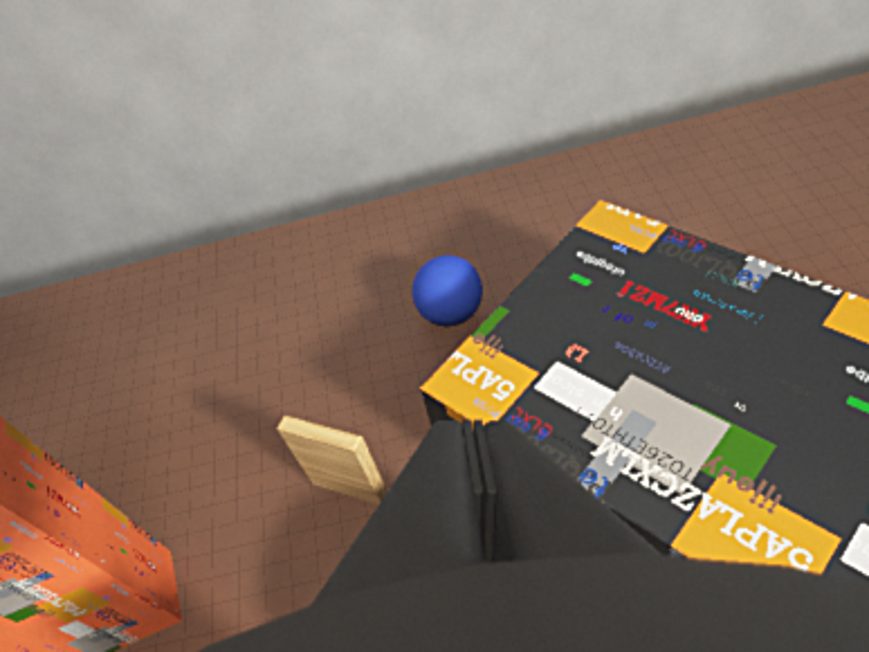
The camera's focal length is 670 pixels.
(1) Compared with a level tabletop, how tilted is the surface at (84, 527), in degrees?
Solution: Around 90 deg
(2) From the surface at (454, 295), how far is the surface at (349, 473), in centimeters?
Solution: Around 12.2 centimetres
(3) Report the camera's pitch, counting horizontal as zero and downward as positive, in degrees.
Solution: Around 49 deg
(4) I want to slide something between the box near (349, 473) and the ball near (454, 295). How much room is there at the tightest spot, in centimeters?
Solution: Around 10.5 centimetres
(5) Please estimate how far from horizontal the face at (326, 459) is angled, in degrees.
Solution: Around 90 deg
